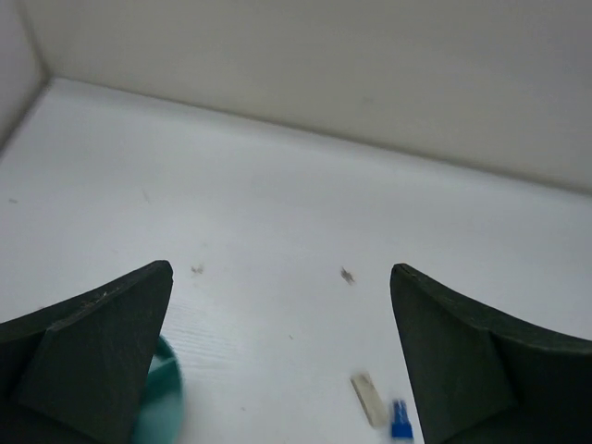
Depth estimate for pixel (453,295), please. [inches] 4.1 inches
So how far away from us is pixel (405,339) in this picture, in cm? 12.8 centimeters
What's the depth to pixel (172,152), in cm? 56.0 centimeters
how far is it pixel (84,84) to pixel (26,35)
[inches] 4.1 inches
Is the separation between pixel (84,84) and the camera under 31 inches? yes
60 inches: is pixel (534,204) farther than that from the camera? no
